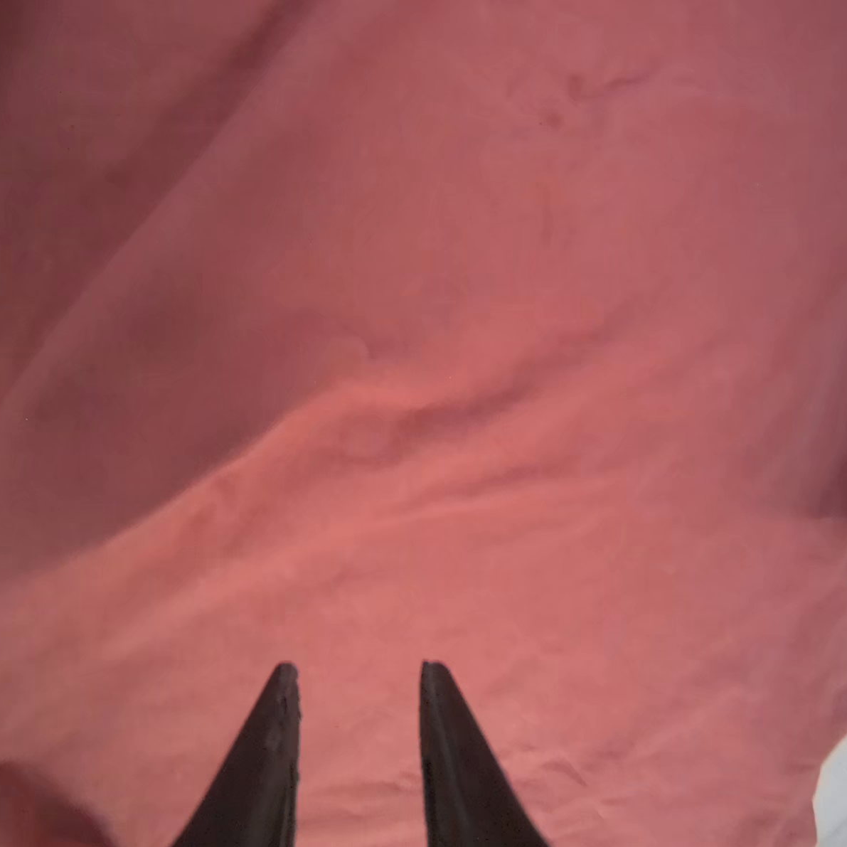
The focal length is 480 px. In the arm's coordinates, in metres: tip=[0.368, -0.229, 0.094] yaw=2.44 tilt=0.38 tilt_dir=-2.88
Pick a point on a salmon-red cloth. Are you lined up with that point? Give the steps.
Salmon-red cloth: at (355, 339)
Spot straight below the gripper: (313, 543)
Gap right in the picture ≈ 0.014 m
Gap up in the picture ≈ 0.066 m
Picture right, in the arm's axes = (cos(yaw), sin(yaw)) = (cos(2.44), sin(2.44)) = (-0.764, 0.645)
Picture up, in the arm's axes = (-sin(yaw), cos(yaw)) = (-0.645, -0.764)
Move = gap right * picture right + gap up * picture up = 0.014 * (-0.764, 0.645) + 0.066 * (-0.645, -0.764) = (-0.053, -0.041) m
Target = tip + move = (0.368, -0.229) + (-0.053, -0.041) = (0.315, -0.270) m
Length of the move = sqrt((-0.053)^2 + (-0.041)^2) = 0.067 m
Lined up (within 0.02 m)? 0.067 >= 0.02, so no
